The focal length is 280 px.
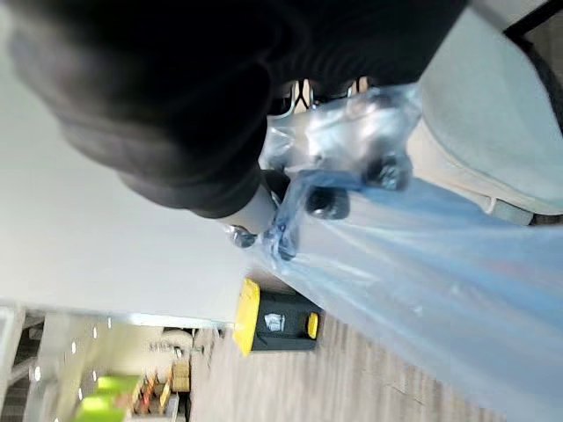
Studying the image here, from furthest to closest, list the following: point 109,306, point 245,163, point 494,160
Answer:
point 109,306 > point 494,160 > point 245,163

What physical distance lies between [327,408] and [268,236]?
1.273 m

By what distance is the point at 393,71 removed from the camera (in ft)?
0.228

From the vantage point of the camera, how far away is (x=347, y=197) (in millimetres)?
103

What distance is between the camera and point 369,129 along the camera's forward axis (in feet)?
0.338

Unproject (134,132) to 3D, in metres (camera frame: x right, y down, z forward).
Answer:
(-0.030, -0.020, 0.061)

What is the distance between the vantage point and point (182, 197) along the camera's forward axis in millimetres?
87

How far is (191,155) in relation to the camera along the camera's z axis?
0.222ft

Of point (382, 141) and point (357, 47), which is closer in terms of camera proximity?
point (357, 47)

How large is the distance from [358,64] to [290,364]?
1.617 meters

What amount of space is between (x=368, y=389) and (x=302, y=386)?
45.7 centimetres

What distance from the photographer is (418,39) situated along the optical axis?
2.38 inches

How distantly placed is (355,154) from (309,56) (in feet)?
0.167

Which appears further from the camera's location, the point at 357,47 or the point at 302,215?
the point at 302,215

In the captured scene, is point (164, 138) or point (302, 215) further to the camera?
point (302, 215)

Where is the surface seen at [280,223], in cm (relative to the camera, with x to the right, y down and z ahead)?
(0.5, 0.0, 11.9)

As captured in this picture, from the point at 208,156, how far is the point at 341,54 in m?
0.040

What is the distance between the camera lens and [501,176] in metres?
0.374

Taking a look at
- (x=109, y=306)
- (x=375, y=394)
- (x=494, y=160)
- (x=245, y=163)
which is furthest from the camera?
(x=109, y=306)

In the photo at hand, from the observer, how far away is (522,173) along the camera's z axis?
38.6 centimetres

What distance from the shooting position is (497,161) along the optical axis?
371 millimetres

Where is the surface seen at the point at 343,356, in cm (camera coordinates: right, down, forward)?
(29.9, 53.6, 111.2)

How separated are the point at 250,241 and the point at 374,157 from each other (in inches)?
3.63
